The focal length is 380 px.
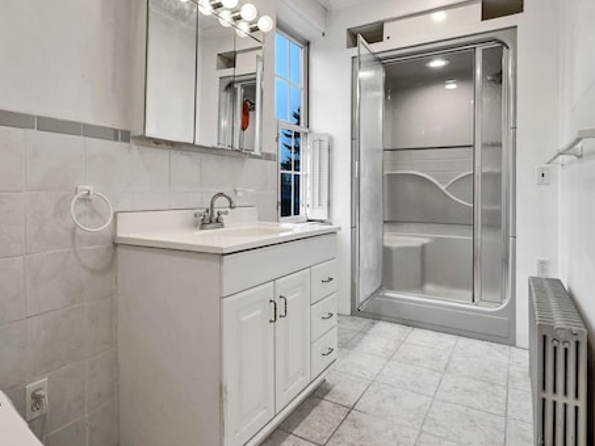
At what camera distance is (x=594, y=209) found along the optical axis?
1475mm

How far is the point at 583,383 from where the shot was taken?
146 cm

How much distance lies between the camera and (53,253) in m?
1.27

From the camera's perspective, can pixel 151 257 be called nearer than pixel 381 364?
Yes

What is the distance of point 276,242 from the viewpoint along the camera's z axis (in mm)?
1539

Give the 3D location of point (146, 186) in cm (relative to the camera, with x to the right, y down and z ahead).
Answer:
(-66, -16, 159)

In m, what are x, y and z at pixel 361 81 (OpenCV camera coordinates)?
(0.47, -1.06, 2.78)

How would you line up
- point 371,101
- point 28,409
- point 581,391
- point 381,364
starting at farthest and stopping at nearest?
point 371,101 → point 381,364 → point 581,391 → point 28,409

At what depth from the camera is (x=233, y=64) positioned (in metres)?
2.00

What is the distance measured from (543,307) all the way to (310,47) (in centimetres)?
257

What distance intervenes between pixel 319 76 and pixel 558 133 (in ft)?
5.71

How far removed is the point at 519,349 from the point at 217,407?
2.25m

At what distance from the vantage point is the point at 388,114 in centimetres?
376

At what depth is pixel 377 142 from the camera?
10.4 feet

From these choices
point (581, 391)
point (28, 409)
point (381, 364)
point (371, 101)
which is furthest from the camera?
point (371, 101)

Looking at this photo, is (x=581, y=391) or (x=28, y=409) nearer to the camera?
(x=28, y=409)

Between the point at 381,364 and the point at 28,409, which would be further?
the point at 381,364

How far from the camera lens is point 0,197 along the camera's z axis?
1.11m

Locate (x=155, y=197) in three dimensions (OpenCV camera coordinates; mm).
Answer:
(-638, -117, 1634)

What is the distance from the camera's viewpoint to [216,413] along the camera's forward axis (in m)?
1.31

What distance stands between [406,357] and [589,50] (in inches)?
73.7

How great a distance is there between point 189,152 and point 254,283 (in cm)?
78

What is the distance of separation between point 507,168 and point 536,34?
2.88ft
